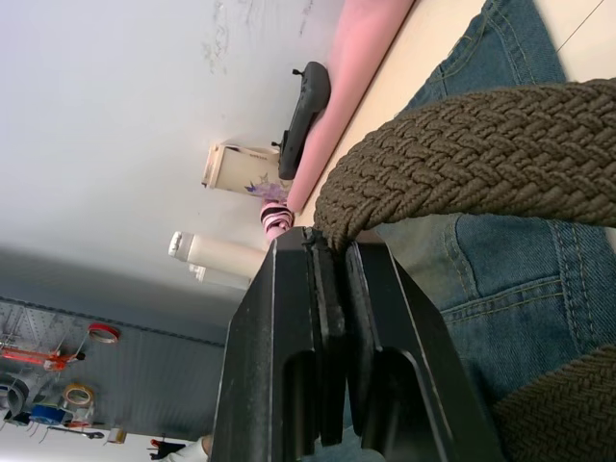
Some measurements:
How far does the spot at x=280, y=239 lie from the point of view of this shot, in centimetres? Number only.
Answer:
7.8
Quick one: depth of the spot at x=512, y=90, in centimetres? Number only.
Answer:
7.4
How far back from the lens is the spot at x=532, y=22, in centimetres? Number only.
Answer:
22.3
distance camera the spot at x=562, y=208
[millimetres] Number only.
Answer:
67
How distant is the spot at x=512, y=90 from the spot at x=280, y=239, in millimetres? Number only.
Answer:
55
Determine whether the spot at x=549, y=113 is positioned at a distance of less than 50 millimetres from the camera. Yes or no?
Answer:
No
